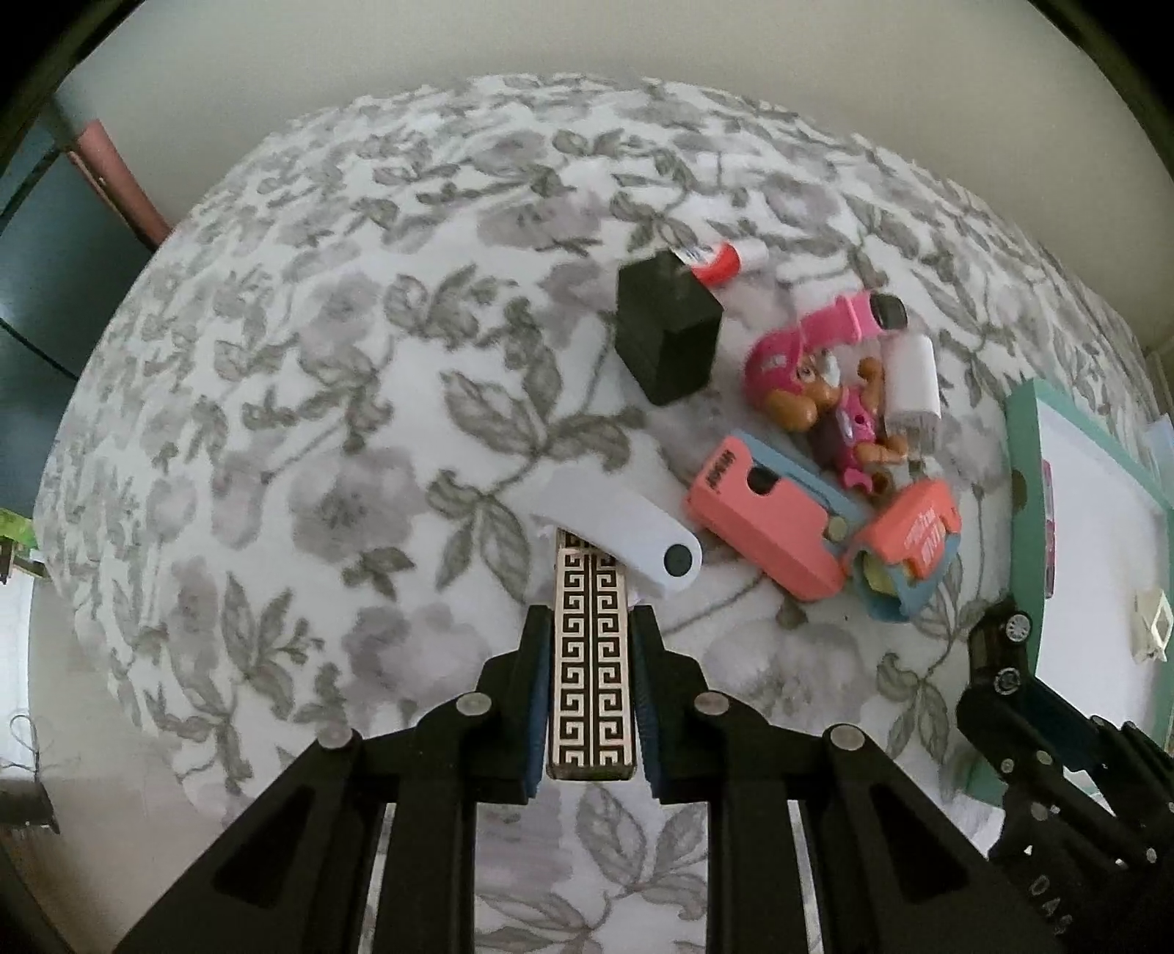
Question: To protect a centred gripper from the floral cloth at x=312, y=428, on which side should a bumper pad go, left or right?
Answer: Left.

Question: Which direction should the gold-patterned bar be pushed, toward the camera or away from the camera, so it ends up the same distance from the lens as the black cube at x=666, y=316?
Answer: Away from the camera.

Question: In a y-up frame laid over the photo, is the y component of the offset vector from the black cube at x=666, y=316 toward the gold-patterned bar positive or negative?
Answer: Negative.

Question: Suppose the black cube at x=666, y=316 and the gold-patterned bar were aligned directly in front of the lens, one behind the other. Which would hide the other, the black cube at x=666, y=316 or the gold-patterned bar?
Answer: The gold-patterned bar.

